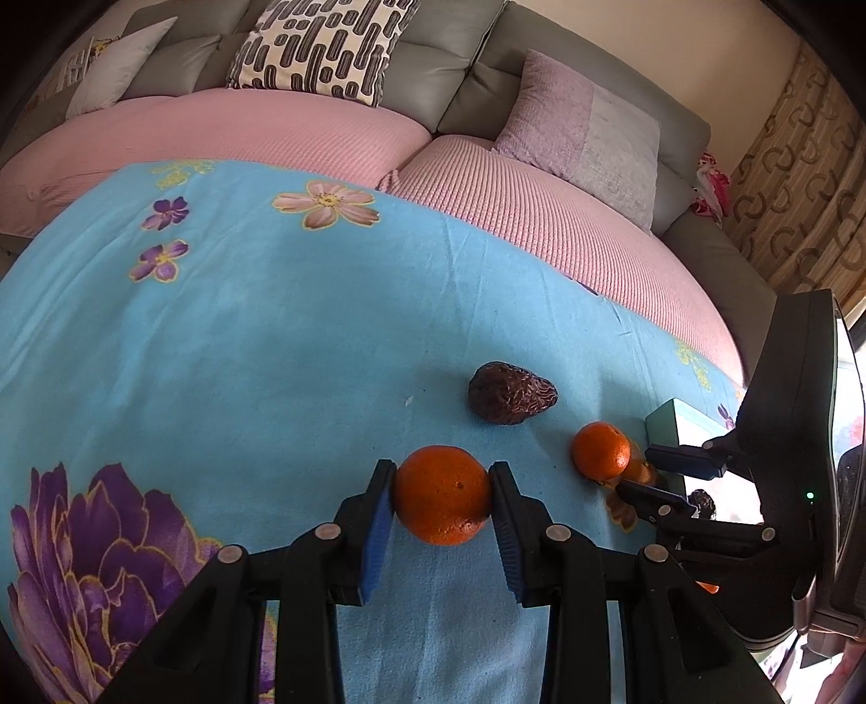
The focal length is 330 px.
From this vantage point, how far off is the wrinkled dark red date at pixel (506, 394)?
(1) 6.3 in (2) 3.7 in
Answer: 1
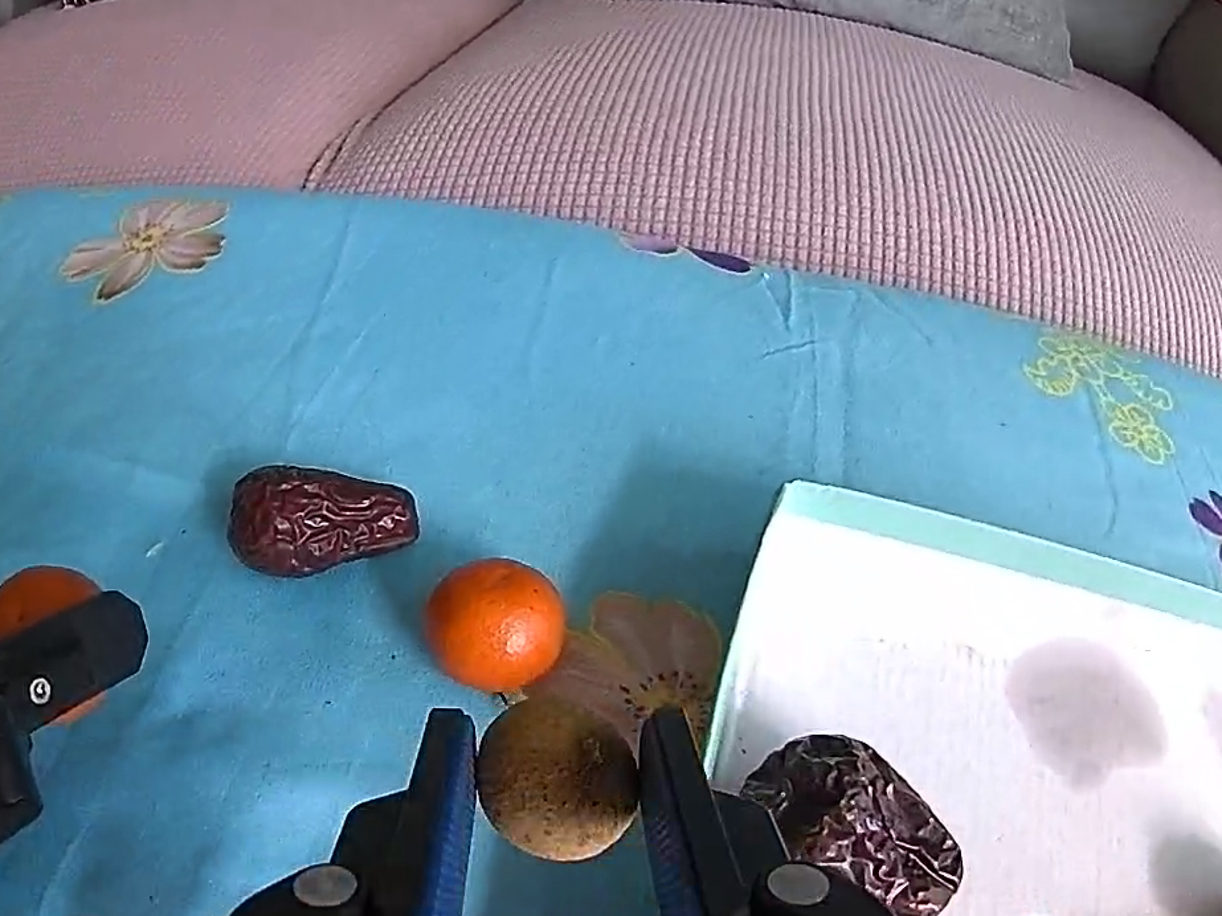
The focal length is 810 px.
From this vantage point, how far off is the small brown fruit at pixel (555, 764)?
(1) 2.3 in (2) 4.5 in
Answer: 2
